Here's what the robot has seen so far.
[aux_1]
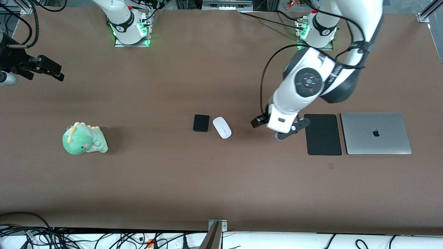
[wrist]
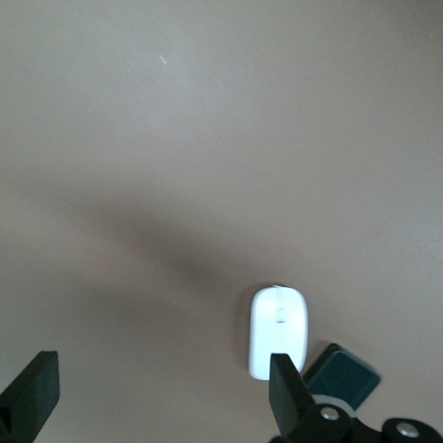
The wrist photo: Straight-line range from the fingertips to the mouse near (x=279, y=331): twenty-four centimetres.
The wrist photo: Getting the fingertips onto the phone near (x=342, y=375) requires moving nineteen centimetres to the right, thirteen centimetres down and twenty-three centimetres forward.
